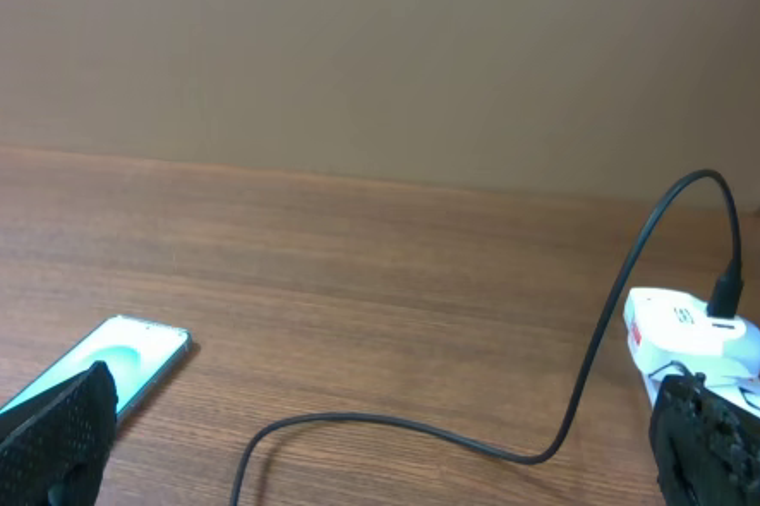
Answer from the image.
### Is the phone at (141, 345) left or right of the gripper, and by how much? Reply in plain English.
I need to move sideways to line up with the phone at (141, 345), and the move is 0.164 m to the left.

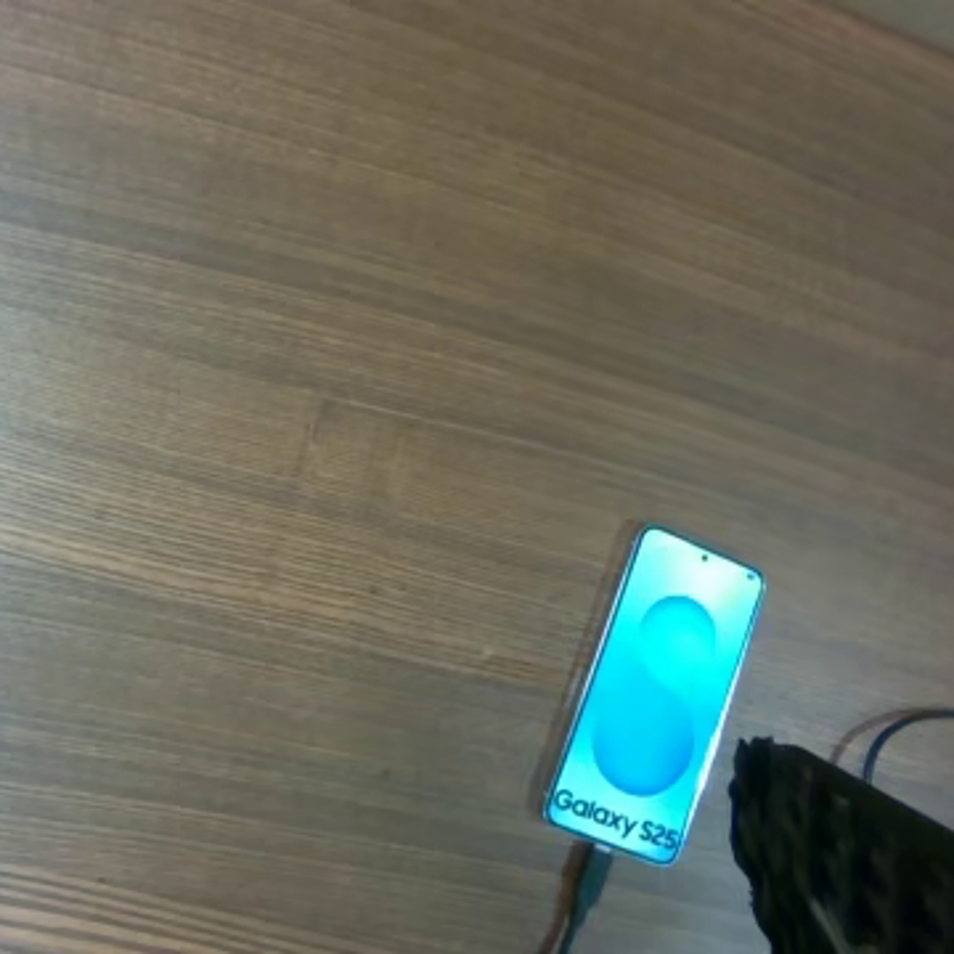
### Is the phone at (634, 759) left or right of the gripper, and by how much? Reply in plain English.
I need to move sideways to line up with the phone at (634, 759), and the move is 0.131 m to the right.

